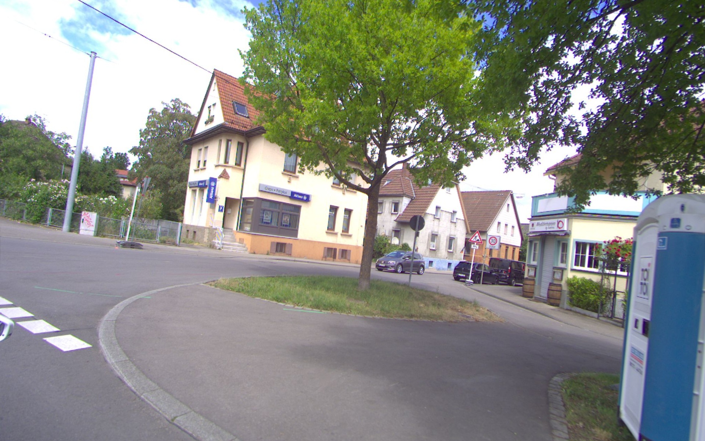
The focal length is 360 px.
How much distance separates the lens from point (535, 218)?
1830 centimetres

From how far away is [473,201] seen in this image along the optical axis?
47.5m

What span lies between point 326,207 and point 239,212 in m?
6.08

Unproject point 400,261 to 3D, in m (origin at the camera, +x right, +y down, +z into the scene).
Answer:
(3.15, 1.99, 24.34)

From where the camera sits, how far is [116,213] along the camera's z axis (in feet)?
60.3

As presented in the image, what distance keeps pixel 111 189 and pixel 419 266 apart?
201ft

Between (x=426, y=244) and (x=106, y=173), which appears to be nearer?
(x=426, y=244)

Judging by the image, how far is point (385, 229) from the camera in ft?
121

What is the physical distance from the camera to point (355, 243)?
28.4m

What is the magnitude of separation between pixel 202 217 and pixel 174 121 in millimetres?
27426

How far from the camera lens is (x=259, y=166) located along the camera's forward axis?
22846mm

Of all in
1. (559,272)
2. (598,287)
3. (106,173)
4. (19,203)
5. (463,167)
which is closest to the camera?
(463,167)

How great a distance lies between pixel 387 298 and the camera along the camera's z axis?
1025 cm

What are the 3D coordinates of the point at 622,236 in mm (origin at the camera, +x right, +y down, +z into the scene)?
(11095, 254, 14977)

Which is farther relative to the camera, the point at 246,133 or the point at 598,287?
the point at 246,133

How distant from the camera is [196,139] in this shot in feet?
86.9

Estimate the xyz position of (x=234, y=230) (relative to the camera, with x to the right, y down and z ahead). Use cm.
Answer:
(-813, 0, 2464)

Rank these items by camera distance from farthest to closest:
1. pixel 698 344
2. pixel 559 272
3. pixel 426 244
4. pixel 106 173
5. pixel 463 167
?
pixel 106 173, pixel 426 244, pixel 559 272, pixel 463 167, pixel 698 344

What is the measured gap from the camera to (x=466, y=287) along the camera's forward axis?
68.1 ft

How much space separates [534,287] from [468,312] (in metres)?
8.50

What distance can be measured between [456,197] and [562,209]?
68.6 feet

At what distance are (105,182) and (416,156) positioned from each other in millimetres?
67497
